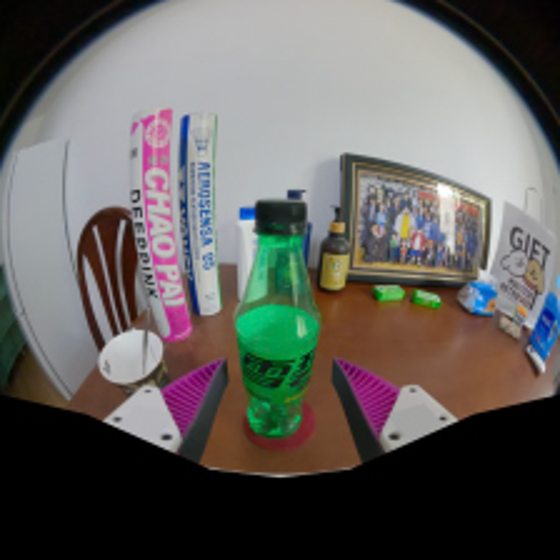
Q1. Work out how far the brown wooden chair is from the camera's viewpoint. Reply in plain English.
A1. It's roughly 55.3 centimetres from the lens.

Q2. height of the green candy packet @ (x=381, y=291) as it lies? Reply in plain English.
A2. It's 2.4 centimetres tall.

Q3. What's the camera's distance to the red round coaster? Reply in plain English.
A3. About 22.2 centimetres.

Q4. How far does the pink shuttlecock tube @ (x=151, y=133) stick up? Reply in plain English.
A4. It stands 37.7 centimetres high.

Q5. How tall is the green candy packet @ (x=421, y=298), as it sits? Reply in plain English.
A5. Its top is 2.3 centimetres up.

